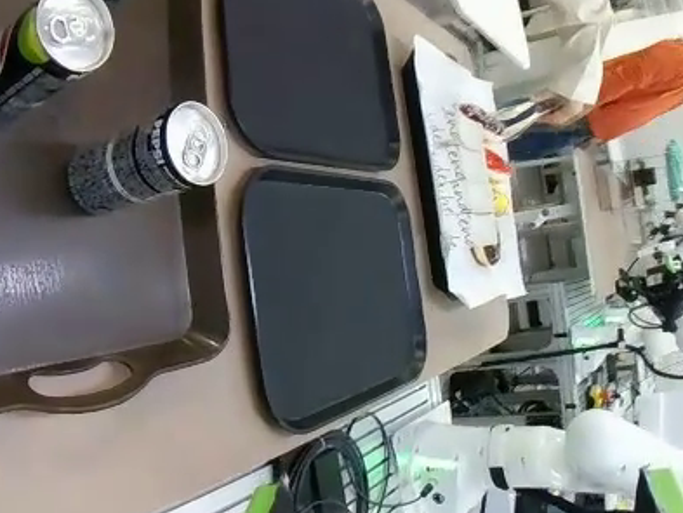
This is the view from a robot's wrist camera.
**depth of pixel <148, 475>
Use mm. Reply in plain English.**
Seen from the camera, pixel <148, 475> lies at a depth of 446 mm.

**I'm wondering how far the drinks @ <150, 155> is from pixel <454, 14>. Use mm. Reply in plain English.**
Measured in 3D, the distance from pixel <454, 14> to the drinks @ <150, 155> is 1082 mm.

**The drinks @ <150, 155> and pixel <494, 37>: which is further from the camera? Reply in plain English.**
Of the drinks @ <150, 155> and pixel <494, 37>, the one farther from the camera is pixel <494, 37>.

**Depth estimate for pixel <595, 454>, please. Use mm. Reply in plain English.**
The distance from the camera to pixel <595, 454> comes out to 892 mm.

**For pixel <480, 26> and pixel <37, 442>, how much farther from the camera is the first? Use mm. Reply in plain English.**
The difference in camera distance, pixel <480, 26> minus pixel <37, 442>, is 974 mm.

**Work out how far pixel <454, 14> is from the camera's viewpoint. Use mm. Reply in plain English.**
From where the picture was taken, pixel <454, 14> is about 1276 mm away.

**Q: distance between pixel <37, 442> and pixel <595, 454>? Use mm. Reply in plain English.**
The distance from pixel <37, 442> to pixel <595, 454> is 812 mm.

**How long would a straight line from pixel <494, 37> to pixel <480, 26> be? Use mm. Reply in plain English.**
Pixel <494, 37> and pixel <480, 26> are 86 mm apart.

